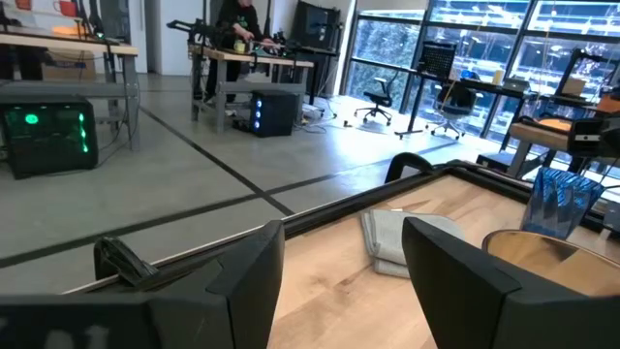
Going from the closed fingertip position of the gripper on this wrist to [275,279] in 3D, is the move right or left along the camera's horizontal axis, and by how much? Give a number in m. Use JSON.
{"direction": "left", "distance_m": 0.021}

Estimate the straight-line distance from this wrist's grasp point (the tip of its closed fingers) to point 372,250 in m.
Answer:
0.312

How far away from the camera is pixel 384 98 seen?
4952 mm

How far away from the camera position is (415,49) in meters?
4.864

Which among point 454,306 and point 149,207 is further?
point 149,207

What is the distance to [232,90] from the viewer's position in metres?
3.236

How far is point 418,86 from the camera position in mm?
4643

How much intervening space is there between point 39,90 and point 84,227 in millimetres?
1033

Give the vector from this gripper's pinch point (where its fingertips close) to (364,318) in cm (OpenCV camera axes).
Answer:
(4.2, 12.2, 20.3)

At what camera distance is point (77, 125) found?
81.40 inches

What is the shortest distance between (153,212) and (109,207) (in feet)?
0.824

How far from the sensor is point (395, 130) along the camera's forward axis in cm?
450.2

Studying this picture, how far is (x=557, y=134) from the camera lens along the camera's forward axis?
166.9 centimetres

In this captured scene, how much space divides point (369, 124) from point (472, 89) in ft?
4.714

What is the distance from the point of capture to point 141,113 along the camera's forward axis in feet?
11.458

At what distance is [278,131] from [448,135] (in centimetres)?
259.8

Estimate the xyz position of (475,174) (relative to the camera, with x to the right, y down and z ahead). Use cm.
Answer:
(39.4, -0.6, 75.8)

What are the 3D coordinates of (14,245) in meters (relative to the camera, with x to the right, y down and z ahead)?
(-1.398, 0.318, 1.454)

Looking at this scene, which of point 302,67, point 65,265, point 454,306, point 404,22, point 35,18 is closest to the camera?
point 454,306

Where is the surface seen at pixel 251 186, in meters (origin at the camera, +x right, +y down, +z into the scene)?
(-0.457, 0.066, 2.329)

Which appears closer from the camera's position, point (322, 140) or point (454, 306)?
point (454, 306)

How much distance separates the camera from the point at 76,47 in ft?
6.480

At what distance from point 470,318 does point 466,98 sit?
4.637 metres

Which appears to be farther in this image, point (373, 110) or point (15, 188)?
point (373, 110)

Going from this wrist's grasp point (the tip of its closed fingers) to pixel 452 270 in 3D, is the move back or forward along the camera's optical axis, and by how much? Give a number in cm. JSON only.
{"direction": "back", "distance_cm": 3.5}

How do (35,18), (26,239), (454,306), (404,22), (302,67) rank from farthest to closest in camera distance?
(404,22), (302,67), (35,18), (26,239), (454,306)

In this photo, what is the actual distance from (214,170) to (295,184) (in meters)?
0.657
